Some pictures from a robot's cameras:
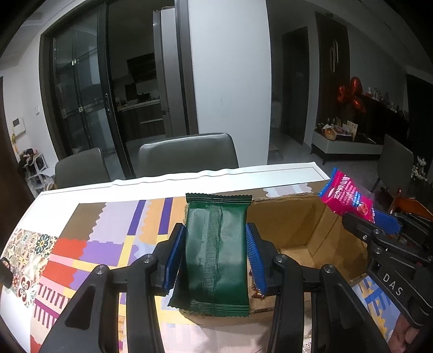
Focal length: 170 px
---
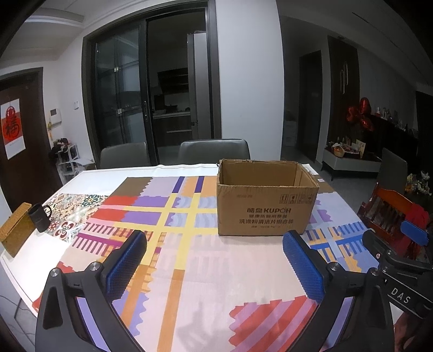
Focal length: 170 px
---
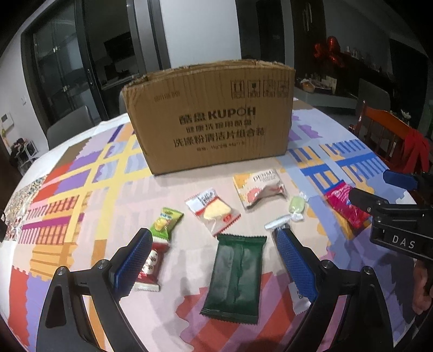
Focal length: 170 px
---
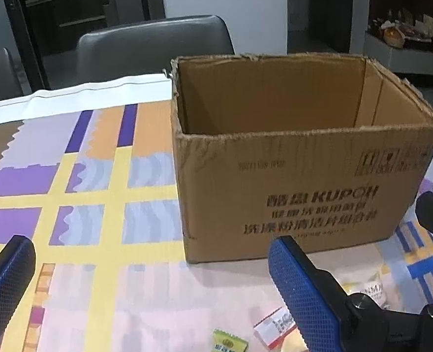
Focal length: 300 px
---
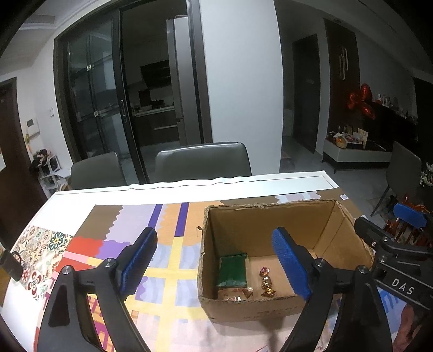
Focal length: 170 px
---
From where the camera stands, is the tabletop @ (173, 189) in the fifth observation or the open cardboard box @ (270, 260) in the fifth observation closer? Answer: the open cardboard box
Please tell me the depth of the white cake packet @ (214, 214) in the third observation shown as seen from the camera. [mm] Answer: 199 mm
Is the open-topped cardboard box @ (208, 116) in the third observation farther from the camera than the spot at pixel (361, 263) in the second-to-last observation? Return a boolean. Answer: false
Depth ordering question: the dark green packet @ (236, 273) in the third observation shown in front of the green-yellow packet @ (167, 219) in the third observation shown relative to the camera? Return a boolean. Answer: true
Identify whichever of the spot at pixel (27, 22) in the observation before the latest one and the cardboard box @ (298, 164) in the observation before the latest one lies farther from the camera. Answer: the spot at pixel (27, 22) in the observation before the latest one
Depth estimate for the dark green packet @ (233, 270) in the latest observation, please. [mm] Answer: 290 mm
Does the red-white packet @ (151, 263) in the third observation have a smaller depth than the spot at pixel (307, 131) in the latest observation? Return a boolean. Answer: true
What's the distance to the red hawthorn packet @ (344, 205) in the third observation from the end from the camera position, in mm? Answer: 166 mm
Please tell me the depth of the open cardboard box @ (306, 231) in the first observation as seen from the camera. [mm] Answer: 278 mm
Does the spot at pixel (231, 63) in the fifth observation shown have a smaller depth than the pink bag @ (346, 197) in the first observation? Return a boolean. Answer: false
